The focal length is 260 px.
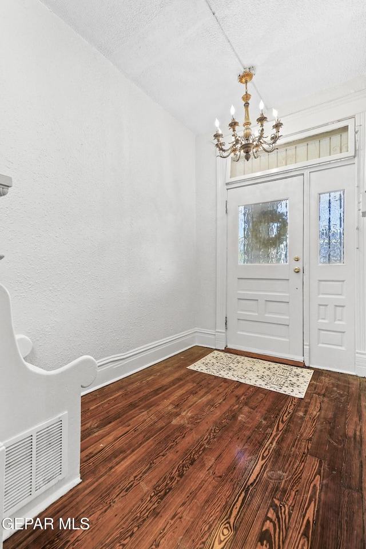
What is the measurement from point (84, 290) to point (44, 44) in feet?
5.75

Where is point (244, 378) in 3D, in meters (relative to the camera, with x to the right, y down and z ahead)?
(0.56, 0.94, 2.35)

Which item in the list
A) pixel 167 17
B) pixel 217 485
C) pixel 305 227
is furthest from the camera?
pixel 305 227

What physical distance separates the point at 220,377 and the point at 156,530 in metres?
1.51

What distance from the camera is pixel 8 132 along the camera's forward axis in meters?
1.60

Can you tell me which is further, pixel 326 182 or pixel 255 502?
pixel 326 182

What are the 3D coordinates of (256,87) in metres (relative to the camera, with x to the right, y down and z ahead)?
(0.75, -1.90, 2.64)

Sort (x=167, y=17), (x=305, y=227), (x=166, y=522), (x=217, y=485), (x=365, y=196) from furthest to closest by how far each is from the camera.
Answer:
(x=305, y=227)
(x=365, y=196)
(x=167, y=17)
(x=217, y=485)
(x=166, y=522)

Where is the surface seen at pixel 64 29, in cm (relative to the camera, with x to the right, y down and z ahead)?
(-88, -182, 193)

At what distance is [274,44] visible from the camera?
6.98 ft

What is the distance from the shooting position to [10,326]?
0.92 m

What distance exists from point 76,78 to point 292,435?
2906 mm

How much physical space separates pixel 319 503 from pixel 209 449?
53 cm

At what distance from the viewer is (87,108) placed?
2.08 m

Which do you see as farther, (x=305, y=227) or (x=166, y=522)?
(x=305, y=227)

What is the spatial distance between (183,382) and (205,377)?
0.76 ft

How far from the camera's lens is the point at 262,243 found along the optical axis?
307cm

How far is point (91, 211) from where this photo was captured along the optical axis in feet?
6.94

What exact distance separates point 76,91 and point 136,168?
0.76 metres

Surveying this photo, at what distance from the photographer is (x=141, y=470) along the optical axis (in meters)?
1.23

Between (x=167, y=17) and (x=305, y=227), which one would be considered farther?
(x=305, y=227)

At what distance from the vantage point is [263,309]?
3.03m

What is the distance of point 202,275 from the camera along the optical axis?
345 cm
